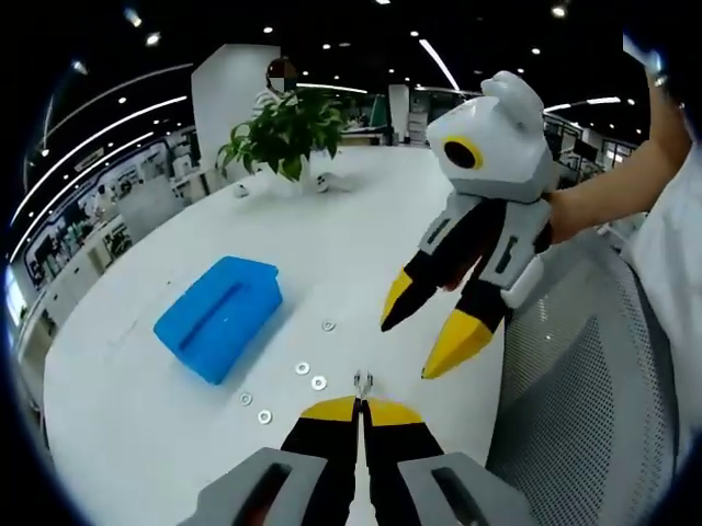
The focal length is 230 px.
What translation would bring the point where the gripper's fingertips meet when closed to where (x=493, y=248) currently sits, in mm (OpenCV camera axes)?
(74, -79, 8)

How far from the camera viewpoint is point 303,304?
310 millimetres

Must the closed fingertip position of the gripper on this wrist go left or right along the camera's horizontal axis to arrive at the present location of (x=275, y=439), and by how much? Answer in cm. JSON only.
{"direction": "left", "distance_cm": 8.8}

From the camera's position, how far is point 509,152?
92 mm

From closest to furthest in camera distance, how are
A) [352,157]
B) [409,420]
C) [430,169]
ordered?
[409,420] → [430,169] → [352,157]

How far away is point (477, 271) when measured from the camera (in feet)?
0.412

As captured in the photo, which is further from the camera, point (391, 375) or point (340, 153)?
point (340, 153)

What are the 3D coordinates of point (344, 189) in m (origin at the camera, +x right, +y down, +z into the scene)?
(-0.058, -0.289, 0.671)

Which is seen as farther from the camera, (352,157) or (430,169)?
(352,157)

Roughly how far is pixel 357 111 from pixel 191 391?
16.285 ft

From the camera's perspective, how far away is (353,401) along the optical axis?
0.103 metres

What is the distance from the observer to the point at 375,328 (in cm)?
27.5

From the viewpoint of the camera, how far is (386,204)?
56.3cm

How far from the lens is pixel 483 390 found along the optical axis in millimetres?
200

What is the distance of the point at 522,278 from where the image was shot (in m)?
0.100

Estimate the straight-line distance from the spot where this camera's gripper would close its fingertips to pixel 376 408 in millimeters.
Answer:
21

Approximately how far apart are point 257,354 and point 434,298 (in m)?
0.242

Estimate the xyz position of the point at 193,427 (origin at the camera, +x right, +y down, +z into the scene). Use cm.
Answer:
(-19.0, 16.2, 16.7)

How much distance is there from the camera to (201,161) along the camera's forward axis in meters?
2.323

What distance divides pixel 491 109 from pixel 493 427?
0.841 ft

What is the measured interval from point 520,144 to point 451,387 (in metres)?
0.220

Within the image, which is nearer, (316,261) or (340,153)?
(316,261)

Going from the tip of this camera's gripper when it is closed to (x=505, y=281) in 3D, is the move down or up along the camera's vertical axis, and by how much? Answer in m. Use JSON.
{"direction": "up", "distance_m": 0.059}

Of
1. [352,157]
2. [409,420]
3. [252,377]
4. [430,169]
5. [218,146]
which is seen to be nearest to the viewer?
[409,420]

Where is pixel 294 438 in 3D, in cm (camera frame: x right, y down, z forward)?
(-2.4, 5.4, 6.5)

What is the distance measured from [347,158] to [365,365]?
45.20 inches

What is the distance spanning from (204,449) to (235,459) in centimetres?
4.1
